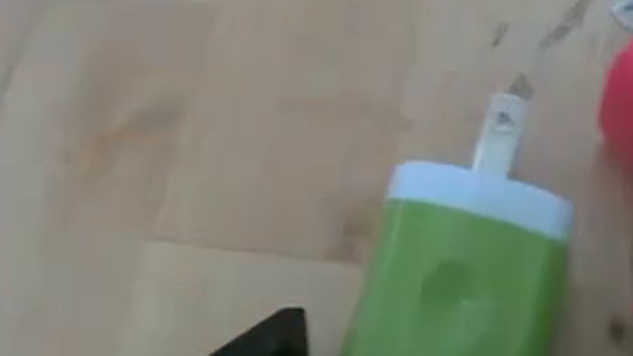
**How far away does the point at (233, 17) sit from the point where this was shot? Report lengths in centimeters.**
Approximately 15.5 centimeters.

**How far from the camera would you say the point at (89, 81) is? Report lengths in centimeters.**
Its depth is about 16.0 centimeters.

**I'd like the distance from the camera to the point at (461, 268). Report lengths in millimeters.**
Depth: 88 millimeters.

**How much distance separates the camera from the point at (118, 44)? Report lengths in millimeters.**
It's roughly 162 millimeters from the lens.

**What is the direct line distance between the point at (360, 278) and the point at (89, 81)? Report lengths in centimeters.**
Just about 8.0 centimeters.

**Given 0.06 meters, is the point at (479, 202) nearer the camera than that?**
No.

